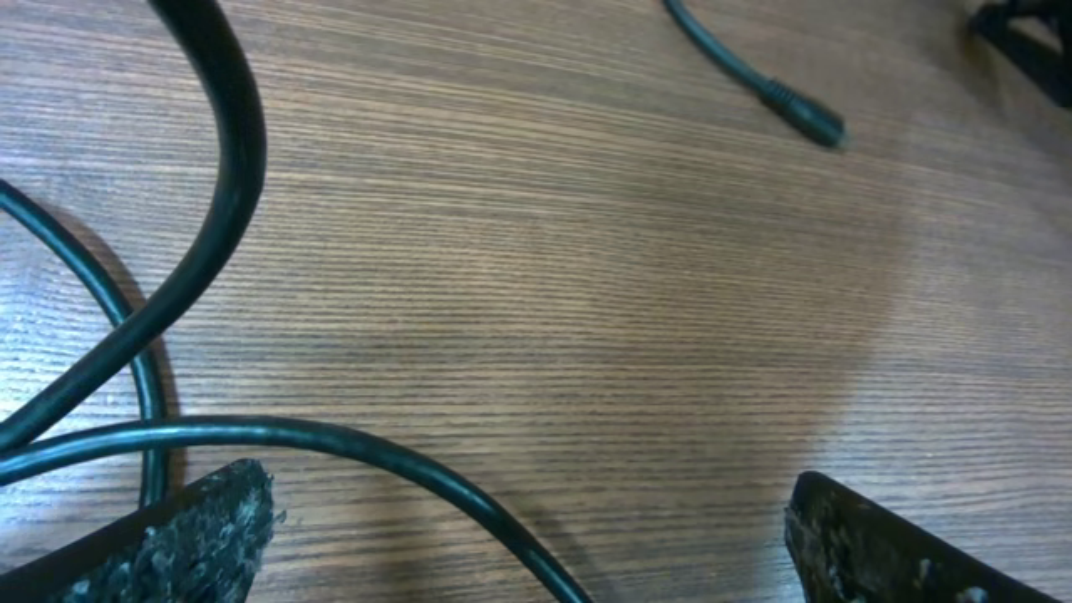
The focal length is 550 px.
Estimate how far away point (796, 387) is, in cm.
19.0
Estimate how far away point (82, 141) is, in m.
0.147
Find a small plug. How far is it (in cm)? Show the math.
Location: (821, 124)
Endpoints: (761, 88), (844, 138)
Span in pixels = √((844 − 761)² + (138 − 88)²) = 97 px
Actual span ≈ 4.3 cm
Depth = focal length × actual span ÷ span in pixels = 550 × 4.3 ÷ 97 = 24.4 cm
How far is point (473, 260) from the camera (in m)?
0.170
